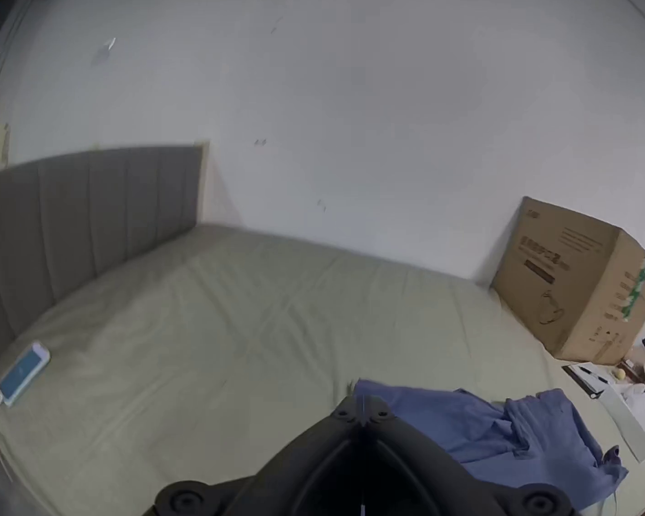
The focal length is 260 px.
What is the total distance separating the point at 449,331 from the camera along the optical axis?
64.6 centimetres

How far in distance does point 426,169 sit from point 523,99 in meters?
0.64

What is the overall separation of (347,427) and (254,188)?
3.889 feet

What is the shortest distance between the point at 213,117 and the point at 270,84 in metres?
0.30

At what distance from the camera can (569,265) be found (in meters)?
0.62

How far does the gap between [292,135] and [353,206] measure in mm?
415

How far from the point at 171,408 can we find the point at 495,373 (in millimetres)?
687

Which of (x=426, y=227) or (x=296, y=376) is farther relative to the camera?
(x=426, y=227)

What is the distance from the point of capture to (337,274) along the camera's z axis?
88.1 cm

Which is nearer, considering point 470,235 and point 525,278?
point 525,278

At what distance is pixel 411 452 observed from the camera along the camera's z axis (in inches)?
2.29

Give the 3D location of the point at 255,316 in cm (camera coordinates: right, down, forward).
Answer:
(-15.8, 13.3, 58.0)

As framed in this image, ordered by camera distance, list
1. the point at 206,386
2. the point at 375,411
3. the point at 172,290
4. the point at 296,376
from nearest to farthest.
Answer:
1. the point at 375,411
2. the point at 206,386
3. the point at 296,376
4. the point at 172,290

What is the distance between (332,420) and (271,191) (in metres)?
1.15

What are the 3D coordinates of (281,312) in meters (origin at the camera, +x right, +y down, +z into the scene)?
(-0.102, 0.129, 0.615)

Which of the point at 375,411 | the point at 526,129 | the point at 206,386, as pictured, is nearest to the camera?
the point at 375,411

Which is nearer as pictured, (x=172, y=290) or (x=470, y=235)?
(x=172, y=290)

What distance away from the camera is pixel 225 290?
2.181 feet

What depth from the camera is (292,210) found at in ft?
3.81

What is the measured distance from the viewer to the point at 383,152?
1.03 m

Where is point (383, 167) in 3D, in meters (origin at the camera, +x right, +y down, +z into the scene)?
(0.249, -0.392, 1.050)

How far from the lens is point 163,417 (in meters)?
0.30

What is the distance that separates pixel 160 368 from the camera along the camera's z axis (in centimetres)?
38.1
